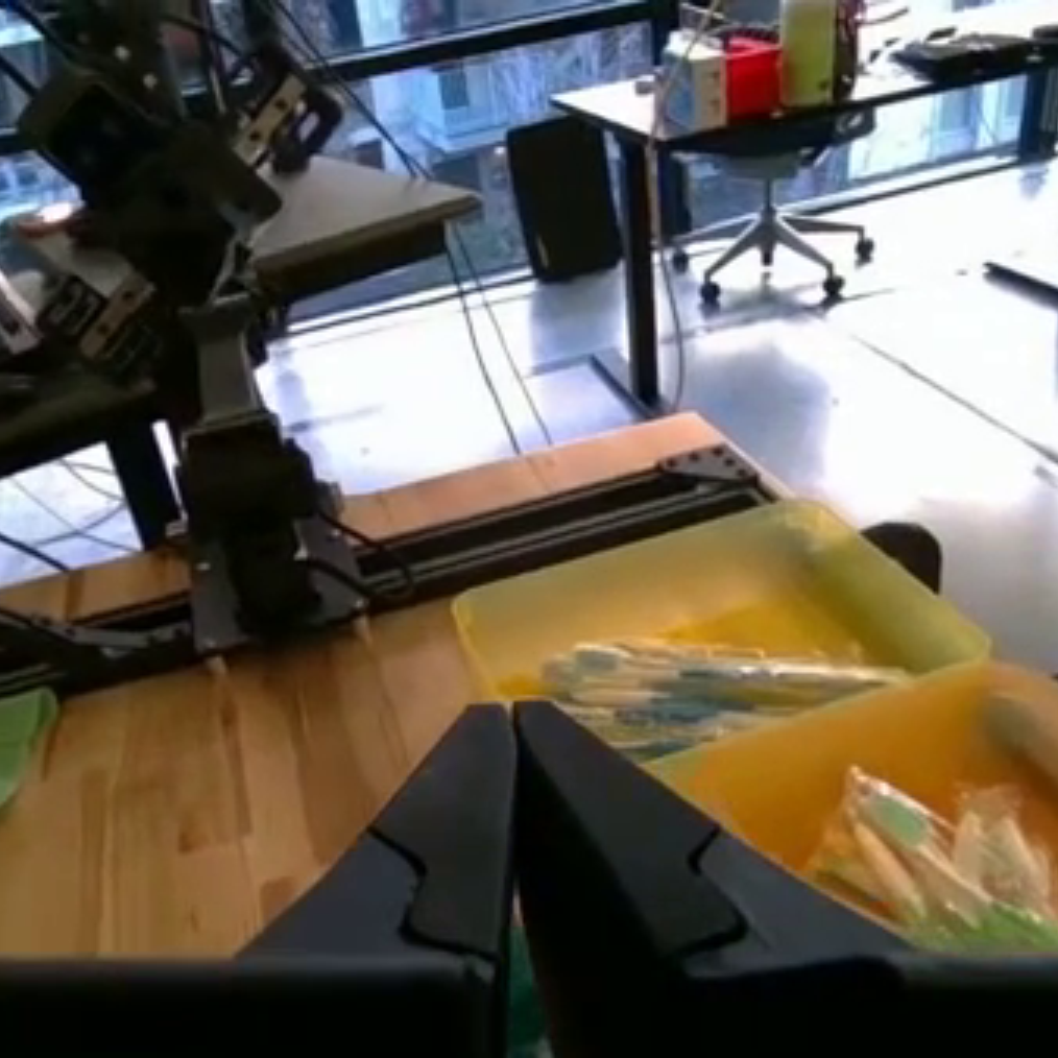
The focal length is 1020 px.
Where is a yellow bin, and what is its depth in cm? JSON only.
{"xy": [765, 580], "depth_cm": 68.9}
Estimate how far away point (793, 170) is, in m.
3.51
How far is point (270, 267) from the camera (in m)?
1.11
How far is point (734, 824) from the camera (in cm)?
50.6
